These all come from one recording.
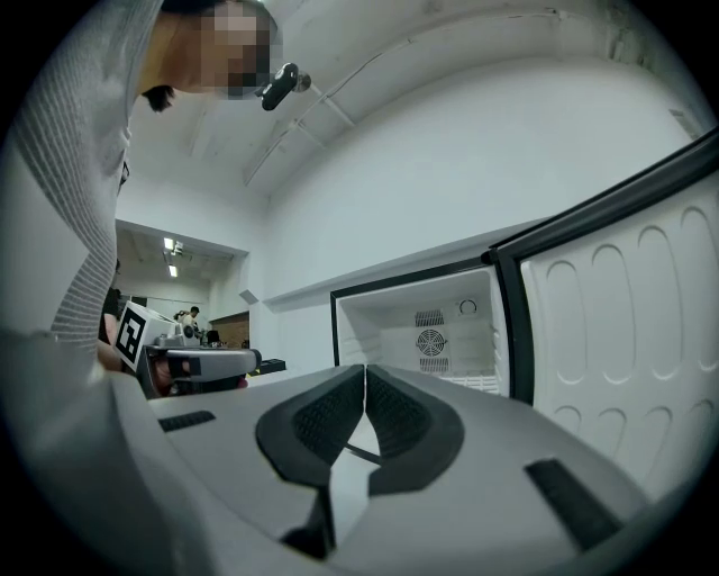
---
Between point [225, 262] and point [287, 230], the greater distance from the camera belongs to point [225, 262].
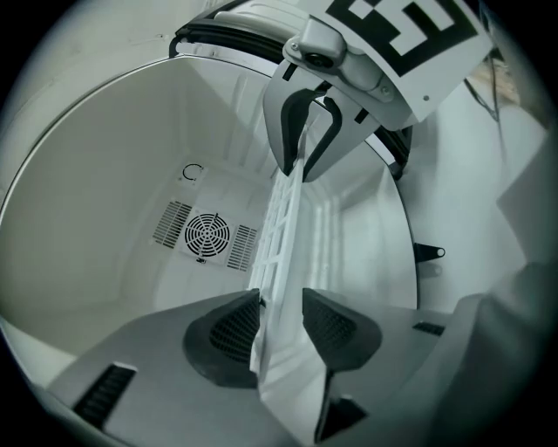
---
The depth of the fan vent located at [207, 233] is 0.23 m.
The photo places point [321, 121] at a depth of 0.18 m.
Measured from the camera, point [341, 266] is 0.24 m away.
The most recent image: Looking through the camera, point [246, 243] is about 0.26 m away.
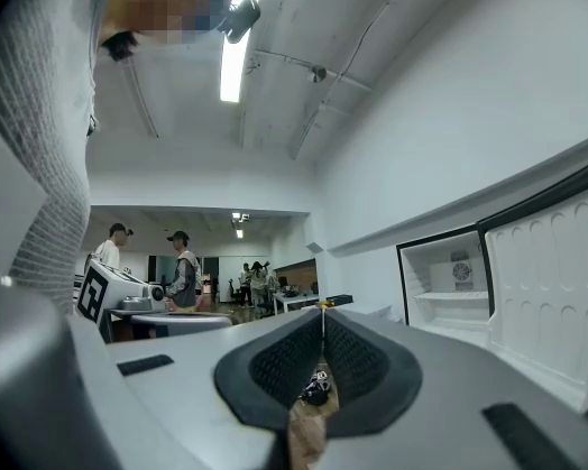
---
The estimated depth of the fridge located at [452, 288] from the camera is 0.58 m.
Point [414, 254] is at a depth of 0.71 m.
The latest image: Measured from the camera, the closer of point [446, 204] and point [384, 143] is point [446, 204].
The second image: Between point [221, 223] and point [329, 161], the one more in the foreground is point [329, 161].
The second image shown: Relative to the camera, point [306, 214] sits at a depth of 0.35 m.
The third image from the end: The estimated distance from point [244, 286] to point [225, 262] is 2.50 m.
